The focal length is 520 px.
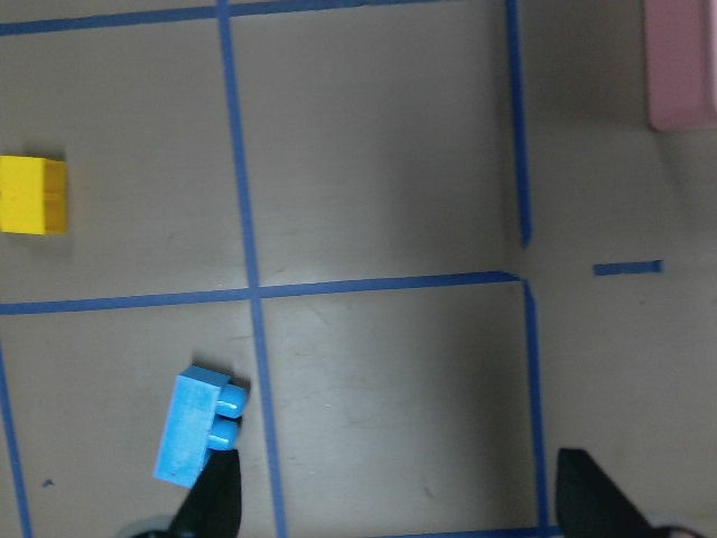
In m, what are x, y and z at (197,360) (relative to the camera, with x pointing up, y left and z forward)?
(-0.080, 0.147, 0.466)

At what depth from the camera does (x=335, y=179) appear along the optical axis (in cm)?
44.8

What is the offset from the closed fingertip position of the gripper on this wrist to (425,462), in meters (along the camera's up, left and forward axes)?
(-0.116, -0.045, 0.312)

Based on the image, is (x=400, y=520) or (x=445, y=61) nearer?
(x=445, y=61)

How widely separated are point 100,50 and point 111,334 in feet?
0.803

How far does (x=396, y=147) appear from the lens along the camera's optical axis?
44.4 centimetres

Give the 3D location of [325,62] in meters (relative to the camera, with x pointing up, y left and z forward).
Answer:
(0.176, 0.030, 0.438)

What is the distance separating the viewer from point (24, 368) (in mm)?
469

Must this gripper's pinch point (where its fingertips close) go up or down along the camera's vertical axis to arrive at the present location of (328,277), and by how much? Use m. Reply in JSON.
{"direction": "up", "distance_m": 0.052}

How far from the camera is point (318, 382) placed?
0.466 metres

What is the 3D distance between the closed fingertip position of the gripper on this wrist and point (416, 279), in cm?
30.1

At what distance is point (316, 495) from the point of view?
0.477 m

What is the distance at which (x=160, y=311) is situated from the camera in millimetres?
462

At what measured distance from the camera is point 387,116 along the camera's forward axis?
1.448 feet

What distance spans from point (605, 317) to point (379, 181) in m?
0.231

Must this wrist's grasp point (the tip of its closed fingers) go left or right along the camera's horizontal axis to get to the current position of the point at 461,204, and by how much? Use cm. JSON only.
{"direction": "right", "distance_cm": 7.3}

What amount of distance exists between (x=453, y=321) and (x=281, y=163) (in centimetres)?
20.3

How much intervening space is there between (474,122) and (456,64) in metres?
0.050

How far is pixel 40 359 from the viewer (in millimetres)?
468

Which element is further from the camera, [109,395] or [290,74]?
[109,395]

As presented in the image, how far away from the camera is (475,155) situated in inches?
17.44

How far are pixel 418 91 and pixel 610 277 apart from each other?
0.756 feet

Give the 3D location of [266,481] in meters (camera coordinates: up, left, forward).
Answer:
(-0.193, 0.087, 0.476)

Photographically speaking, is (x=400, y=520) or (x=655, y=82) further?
(x=400, y=520)

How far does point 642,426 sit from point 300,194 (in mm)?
367
